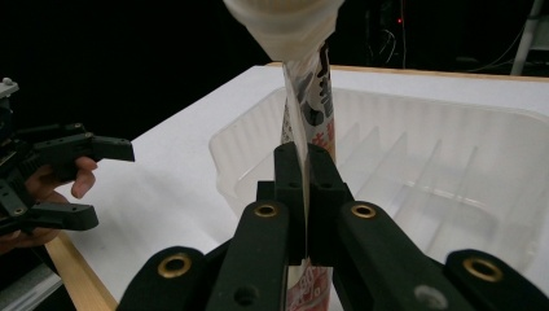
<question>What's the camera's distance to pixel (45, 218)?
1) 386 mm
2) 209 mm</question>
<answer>2) 209 mm</answer>
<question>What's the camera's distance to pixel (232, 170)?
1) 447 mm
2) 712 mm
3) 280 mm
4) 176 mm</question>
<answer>3) 280 mm</answer>
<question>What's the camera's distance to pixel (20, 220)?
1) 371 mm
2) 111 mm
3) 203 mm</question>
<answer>3) 203 mm</answer>
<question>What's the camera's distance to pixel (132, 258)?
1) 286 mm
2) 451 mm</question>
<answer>1) 286 mm</answer>
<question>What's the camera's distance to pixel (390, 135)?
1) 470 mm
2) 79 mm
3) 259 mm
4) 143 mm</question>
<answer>3) 259 mm</answer>
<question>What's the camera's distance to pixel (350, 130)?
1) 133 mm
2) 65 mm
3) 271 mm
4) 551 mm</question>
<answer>3) 271 mm</answer>
